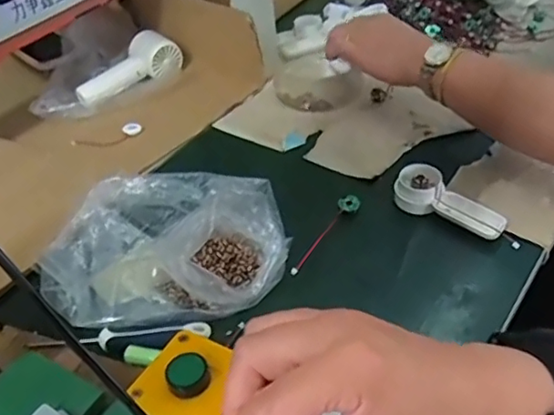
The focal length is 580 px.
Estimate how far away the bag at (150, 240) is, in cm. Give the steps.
Edges: (38, 263), (291, 241)
Real size ~ 22.8 cm
Size in the image = sqrt((291 - 38)**2 + (263 - 241)**2) = 254 px
Depth = focal length * real size / size in the image = 580 * 22.8 / 254 = 52.1 cm
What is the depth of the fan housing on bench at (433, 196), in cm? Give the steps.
Edges: (394, 182), (507, 220)
Real size ~ 11.6 cm
Size in the image = sqrt((507 - 394)**2 + (220 - 182)**2) = 119 px
Depth = focal length * real size / size in the image = 580 * 11.6 / 119 = 56.5 cm
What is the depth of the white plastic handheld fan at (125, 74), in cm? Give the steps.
Edges: (75, 93), (180, 49)
Real size ~ 15.4 cm
Size in the image = sqrt((180 - 75)**2 + (93 - 49)**2) = 114 px
Depth = focal length * real size / size in the image = 580 * 15.4 / 114 = 78.4 cm
